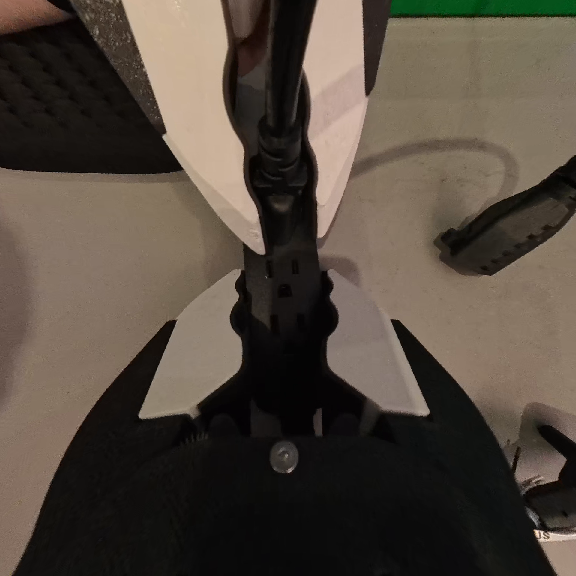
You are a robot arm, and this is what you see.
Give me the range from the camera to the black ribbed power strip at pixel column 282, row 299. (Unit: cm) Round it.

12

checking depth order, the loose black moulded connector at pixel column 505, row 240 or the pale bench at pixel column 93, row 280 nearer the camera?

loose black moulded connector

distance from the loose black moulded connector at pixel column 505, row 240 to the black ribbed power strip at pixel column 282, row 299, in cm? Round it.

11

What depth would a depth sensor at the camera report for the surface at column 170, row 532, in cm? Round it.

4

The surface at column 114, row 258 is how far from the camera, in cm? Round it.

15

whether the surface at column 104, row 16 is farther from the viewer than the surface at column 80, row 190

no

